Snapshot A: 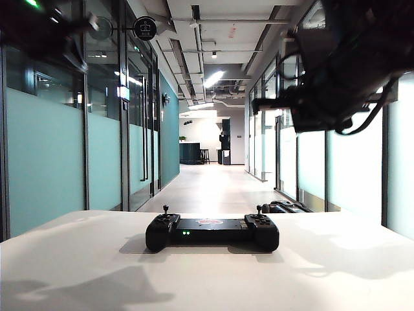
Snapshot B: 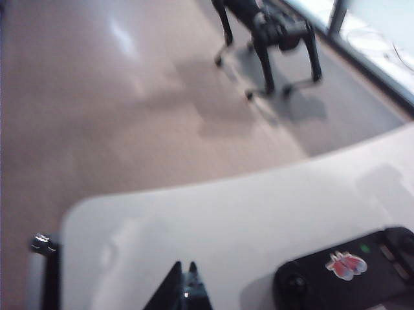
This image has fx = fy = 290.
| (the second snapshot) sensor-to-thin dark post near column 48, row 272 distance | 0.58 m |
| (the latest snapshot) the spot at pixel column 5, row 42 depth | 2.11 m |
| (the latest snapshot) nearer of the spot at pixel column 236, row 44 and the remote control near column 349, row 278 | the remote control near column 349, row 278 |
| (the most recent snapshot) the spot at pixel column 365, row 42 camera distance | 2.06 m |
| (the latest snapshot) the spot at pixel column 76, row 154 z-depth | 1.44 m |
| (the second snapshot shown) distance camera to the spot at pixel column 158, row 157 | 1.43 m |
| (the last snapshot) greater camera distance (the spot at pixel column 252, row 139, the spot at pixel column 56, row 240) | the spot at pixel column 252, row 139 |
